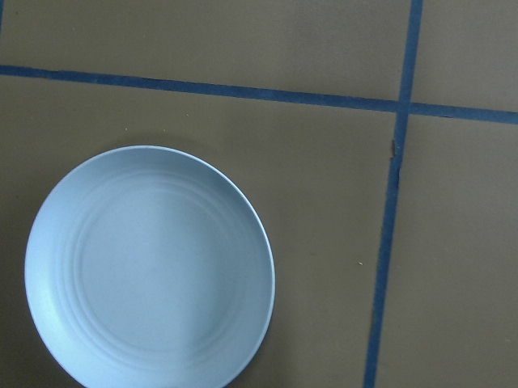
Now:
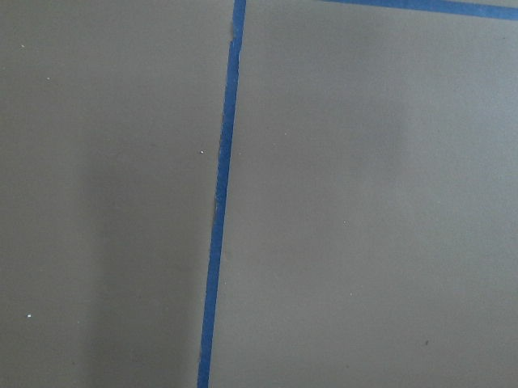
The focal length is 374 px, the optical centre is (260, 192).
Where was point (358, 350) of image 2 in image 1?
out of view
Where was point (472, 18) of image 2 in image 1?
out of view
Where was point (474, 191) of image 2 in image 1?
out of view
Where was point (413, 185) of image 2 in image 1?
out of view
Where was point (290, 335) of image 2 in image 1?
out of view
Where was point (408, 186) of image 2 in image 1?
out of view
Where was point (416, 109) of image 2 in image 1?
out of view
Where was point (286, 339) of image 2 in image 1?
out of view
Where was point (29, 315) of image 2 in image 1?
out of view
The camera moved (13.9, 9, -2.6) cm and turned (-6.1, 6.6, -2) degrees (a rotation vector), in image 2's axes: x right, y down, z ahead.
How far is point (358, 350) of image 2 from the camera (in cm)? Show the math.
Match in image 1: out of view, so can't triangulate
Estimated depth ≈ 33.2 cm
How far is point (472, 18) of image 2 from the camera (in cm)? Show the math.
Match in image 1: out of view, so can't triangulate
Estimated depth ≈ 31.1 cm
